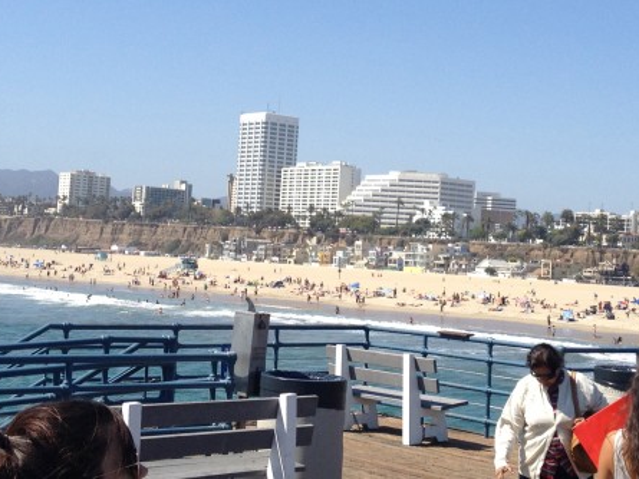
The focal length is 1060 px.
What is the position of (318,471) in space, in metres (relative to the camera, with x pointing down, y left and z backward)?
(1.25, 0.01, -5.72)

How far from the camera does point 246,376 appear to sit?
24.4 feet

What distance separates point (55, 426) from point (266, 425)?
4.44m

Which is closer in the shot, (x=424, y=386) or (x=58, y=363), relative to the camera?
(x=58, y=363)

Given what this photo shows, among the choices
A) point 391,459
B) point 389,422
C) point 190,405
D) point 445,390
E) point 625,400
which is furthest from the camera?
point 445,390

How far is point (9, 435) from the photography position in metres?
1.64

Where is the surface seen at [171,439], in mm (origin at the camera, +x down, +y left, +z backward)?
(902, 666, -4808)

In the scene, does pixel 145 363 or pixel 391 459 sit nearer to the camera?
pixel 145 363

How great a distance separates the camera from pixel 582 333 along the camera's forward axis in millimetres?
63419

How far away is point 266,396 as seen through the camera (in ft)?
19.7

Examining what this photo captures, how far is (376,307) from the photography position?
79477 millimetres

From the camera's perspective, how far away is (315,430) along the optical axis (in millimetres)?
5717

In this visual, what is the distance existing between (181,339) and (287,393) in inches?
1538

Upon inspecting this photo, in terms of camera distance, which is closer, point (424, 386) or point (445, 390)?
point (424, 386)

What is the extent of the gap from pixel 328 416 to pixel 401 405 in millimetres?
4604

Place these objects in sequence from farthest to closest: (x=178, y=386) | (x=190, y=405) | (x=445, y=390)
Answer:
(x=445, y=390) > (x=178, y=386) > (x=190, y=405)

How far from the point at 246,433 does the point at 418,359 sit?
4.88 m

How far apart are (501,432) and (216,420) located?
157 centimetres

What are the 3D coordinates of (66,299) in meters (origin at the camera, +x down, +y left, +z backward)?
(4.22, 17.87, -75.75)

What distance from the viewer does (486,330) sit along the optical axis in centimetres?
6036

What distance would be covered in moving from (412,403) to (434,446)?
46 cm

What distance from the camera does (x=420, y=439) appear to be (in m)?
9.89

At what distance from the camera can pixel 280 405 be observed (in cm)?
531
